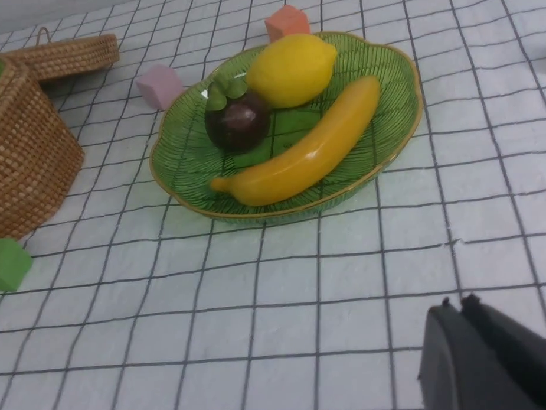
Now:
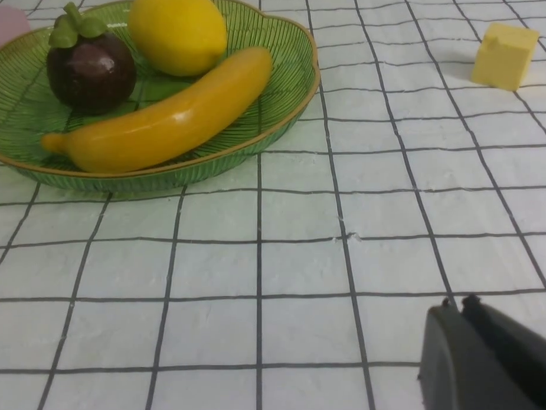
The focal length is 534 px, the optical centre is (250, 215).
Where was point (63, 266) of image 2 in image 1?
[243, 282]
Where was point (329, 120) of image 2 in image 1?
[433, 134]
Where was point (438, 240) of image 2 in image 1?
[529, 239]
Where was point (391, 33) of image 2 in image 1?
[486, 33]
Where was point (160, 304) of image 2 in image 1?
[314, 306]
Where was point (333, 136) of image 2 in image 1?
[438, 149]
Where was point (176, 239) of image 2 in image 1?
[319, 255]
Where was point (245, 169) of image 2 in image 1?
[366, 190]
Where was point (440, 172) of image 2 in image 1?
[532, 175]
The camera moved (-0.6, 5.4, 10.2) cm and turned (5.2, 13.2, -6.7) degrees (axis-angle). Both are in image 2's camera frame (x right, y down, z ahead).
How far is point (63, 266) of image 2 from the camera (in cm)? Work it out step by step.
Match in image 1: (243, 282)
Lens distortion: small
Corrected for the turn = (243, 282) rotated by (-5.2, -13.2, 6.7) degrees = (105, 326)
Shift in y = 326 − 266 = 60 px
Pixels from centre = 326 − 215 = 111 px
Depth = (focal length × move down − pixels from centre × move ahead) / shift = (534 × 5.4 − 111 × 10.2) / 60 = (2883.6 − 1132.2) / 60 = 1751.4 / 60 = 29.2 cm
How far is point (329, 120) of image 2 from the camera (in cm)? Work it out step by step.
Match in image 1: (433, 134)
Lens distortion: small
Corrected for the turn = (433, 134) rotated by (-5.2, -13.2, 6.7) degrees = (308, 200)
Shift in y = 200 − 120 = 80 px
Pixels from centre = 200 − 215 = -15 px
Depth = (focal length × move down − pixels from centre × move ahead) / shift = (534 × 5.4 − (-15) × 10.2) / 80 = (2883.6 − (-153)) / 80 = 3036.6 / 80 = 38.0 cm
